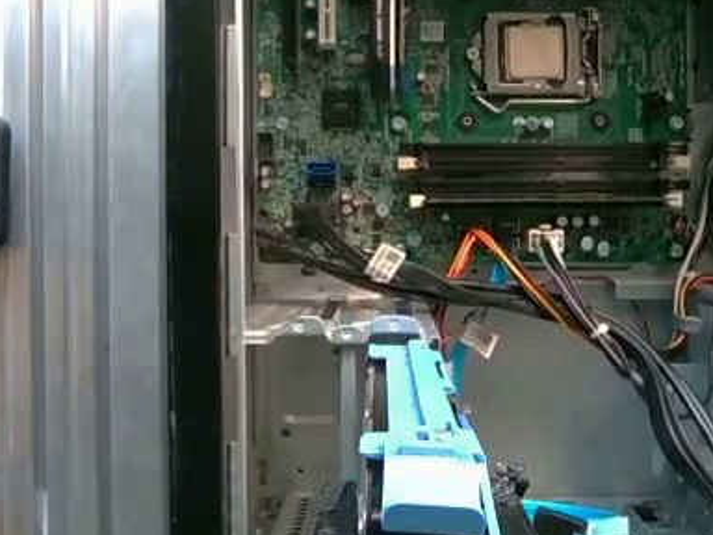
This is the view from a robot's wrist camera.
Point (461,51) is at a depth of 40.6 centimeters.
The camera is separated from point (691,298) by 39.1 centimeters.
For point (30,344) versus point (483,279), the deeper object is point (30,344).
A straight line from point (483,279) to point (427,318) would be 4.2 centimeters long.
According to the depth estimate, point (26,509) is 45.4 centimeters from the camera.
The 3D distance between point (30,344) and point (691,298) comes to 38.0 centimeters.
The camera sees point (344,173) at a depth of 41.2 centimeters.
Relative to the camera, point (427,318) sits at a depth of 36.2 centimeters.
